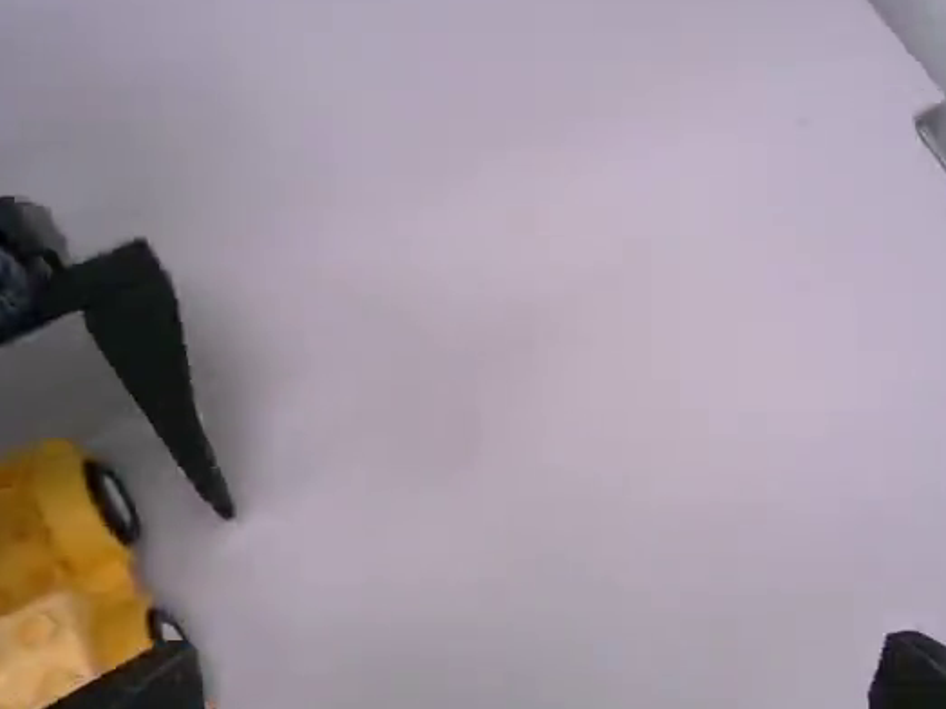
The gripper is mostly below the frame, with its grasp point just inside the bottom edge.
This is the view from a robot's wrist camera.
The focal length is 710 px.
For alignment with the car seen at x=18, y=538, would you move the gripper left or right? Reply in plain English.
Should be left.

how far till the fingertips are even with the car seen at x=18, y=538
Answer in centimetres. Reply in plain English.
8.9cm along the approach axis.

